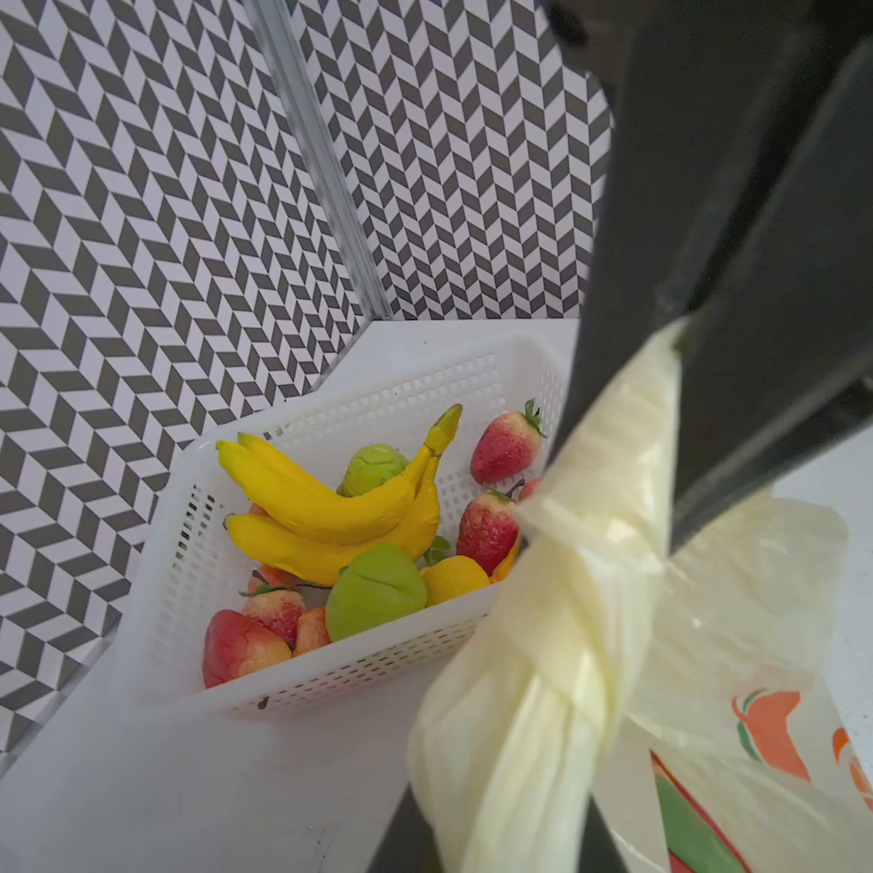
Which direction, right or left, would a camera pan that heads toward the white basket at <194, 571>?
left
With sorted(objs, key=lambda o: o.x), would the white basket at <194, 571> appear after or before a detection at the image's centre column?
before
